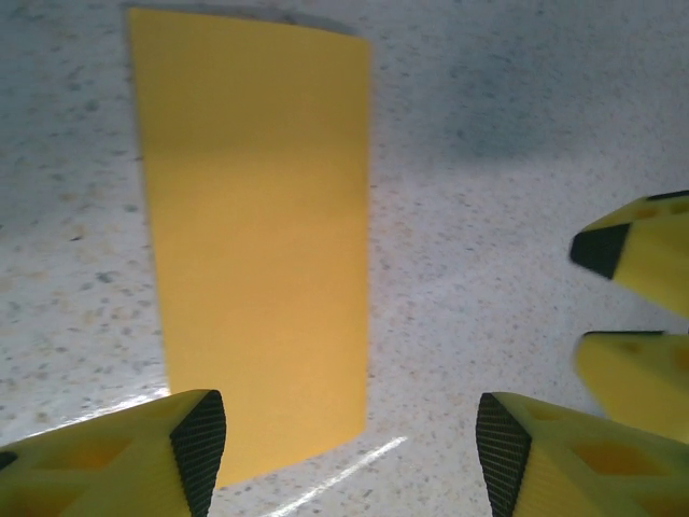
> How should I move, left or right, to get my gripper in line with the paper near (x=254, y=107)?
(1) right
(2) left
(2) left
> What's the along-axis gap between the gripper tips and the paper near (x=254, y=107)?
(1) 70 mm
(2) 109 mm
(2) 109 mm
